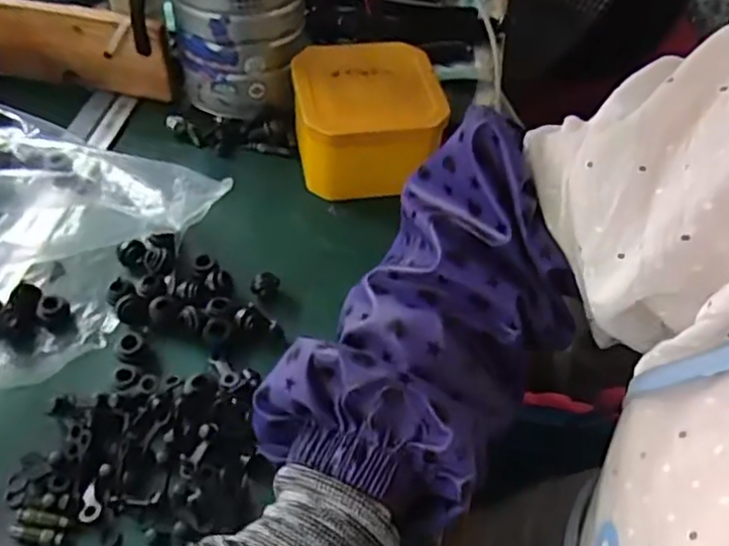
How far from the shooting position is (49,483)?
0.34 metres

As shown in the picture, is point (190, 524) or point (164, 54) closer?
point (190, 524)

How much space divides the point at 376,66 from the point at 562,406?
1.161 ft

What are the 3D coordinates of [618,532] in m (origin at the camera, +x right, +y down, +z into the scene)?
(0.095, 0.097, 0.254)

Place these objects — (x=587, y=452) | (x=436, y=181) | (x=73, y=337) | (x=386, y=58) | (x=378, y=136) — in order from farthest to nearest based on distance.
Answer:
(x=587, y=452)
(x=386, y=58)
(x=378, y=136)
(x=73, y=337)
(x=436, y=181)

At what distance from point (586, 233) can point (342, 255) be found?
0.21 metres

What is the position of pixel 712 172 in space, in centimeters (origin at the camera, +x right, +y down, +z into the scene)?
(11.2, -3.2, 21.9)

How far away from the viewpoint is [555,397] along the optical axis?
2.085 ft

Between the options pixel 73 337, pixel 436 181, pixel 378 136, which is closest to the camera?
pixel 436 181

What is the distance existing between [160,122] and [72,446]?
268mm

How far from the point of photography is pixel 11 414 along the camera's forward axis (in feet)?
1.20

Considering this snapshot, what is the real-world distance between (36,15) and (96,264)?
0.22 m

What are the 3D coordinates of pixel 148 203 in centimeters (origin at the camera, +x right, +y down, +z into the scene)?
(-15.1, -4.9, 47.8)

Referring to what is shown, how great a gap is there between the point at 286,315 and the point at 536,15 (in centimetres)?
70.7

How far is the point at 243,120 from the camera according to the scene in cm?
54.0

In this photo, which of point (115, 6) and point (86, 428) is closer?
point (86, 428)

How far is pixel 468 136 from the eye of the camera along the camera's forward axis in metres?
0.31

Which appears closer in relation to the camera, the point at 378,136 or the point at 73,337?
the point at 73,337

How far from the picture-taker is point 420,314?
297mm

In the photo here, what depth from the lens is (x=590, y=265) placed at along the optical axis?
0.911 feet

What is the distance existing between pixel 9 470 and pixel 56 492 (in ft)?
0.10

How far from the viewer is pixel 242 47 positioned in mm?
489

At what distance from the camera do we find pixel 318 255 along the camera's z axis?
0.46 meters
